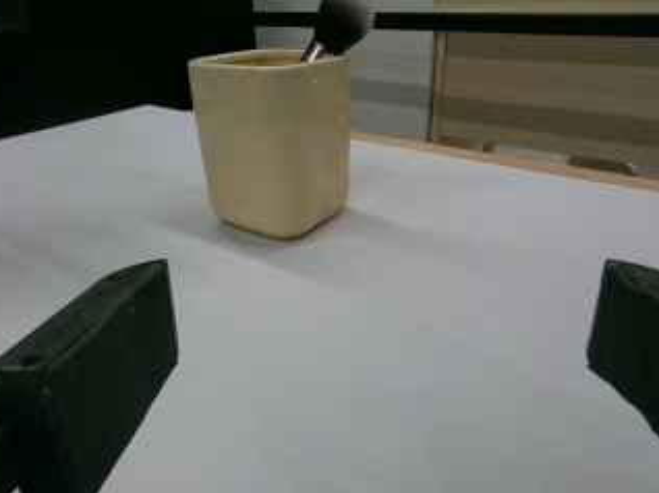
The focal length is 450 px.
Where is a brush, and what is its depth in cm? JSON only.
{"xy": [334, 32], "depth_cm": 27.7}
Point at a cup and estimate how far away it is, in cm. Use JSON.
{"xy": [270, 98], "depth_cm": 24.9}
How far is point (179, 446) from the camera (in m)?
0.17
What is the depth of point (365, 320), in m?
0.23
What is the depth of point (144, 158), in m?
0.46
